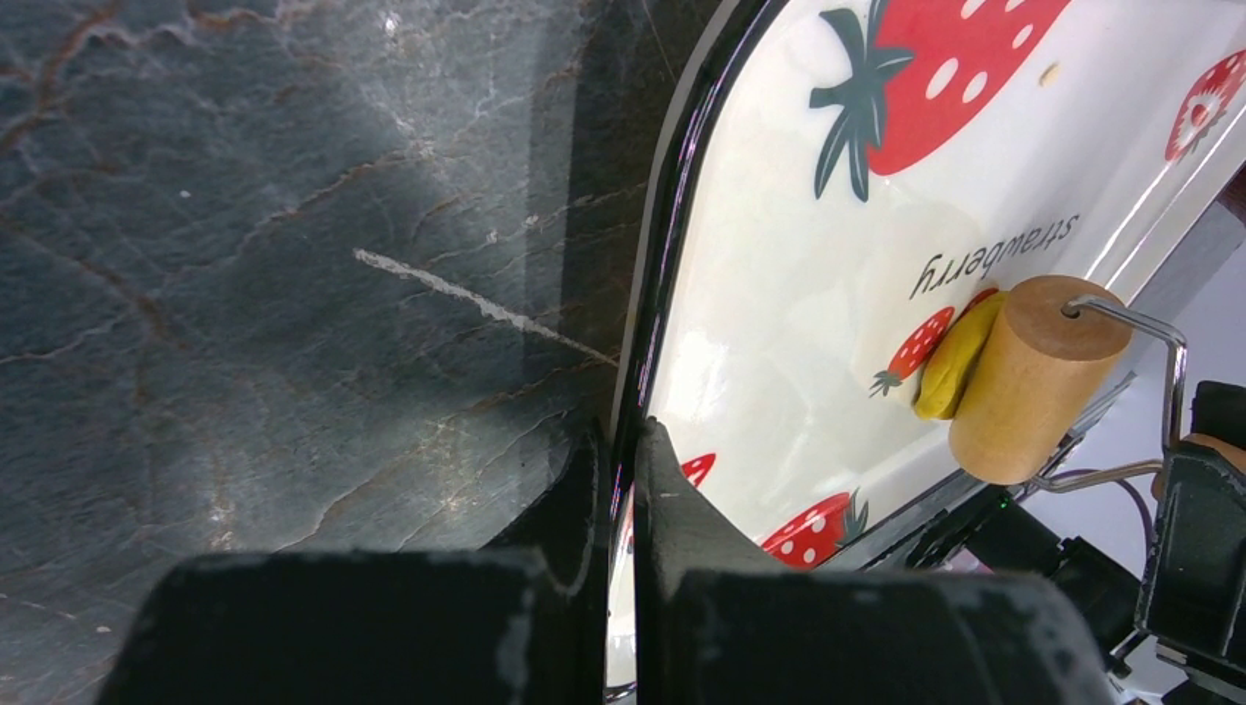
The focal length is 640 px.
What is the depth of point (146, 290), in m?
0.08
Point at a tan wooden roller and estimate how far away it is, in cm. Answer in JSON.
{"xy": [1030, 382], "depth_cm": 23.0}
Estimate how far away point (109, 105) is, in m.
0.07
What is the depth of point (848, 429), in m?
0.25
